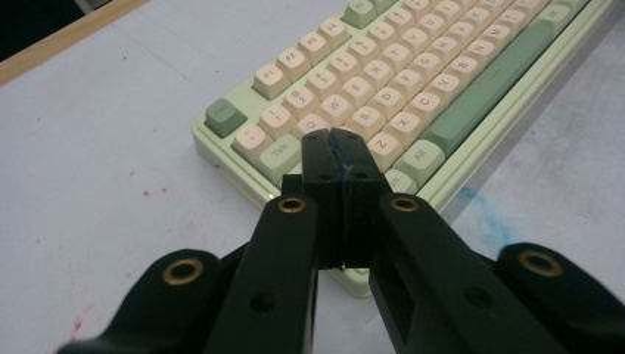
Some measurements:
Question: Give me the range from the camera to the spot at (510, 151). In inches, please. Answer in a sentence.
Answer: Measured from the camera, the spot at (510, 151) is 7.3 in away.

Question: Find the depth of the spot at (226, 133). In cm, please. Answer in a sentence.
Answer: The camera is separated from the spot at (226, 133) by 18.5 cm.

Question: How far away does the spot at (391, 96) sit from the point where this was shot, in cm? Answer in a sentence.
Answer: The estimated depth of the spot at (391, 96) from the camera is 18.2 cm.

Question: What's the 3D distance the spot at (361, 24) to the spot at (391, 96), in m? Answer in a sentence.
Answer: The actual distance between the spot at (361, 24) and the spot at (391, 96) is close to 0.072 m.

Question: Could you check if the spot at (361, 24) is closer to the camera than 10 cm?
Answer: No

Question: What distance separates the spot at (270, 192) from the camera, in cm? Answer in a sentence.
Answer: From the viewpoint of this photo, the spot at (270, 192) is 16.5 cm away.

